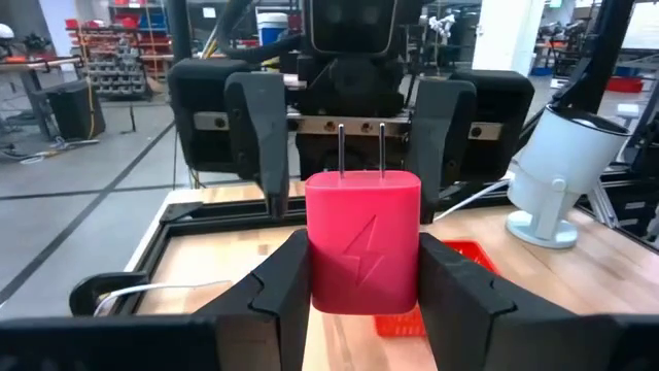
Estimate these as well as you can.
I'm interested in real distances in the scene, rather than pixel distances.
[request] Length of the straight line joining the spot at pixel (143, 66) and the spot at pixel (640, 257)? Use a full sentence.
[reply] The real-world distance between the spot at pixel (143, 66) and the spot at pixel (640, 257) is approximately 577.7 centimeters.
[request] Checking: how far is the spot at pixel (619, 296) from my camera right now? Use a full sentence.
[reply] The spot at pixel (619, 296) has a depth from the camera of 41.4 centimeters.
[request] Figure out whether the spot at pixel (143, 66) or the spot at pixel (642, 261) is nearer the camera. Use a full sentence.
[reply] Checking the spot at pixel (642, 261) against the spot at pixel (143, 66), the one with less depth is the spot at pixel (642, 261).
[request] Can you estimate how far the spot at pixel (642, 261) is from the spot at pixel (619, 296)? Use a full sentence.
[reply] The 3D distance between the spot at pixel (619, 296) and the spot at pixel (642, 261) comes to 11.4 centimeters.
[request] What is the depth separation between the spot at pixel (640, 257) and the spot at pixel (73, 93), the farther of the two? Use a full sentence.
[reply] Compared with the spot at pixel (640, 257), the spot at pixel (73, 93) is farther from the lens by 317.4 centimeters.
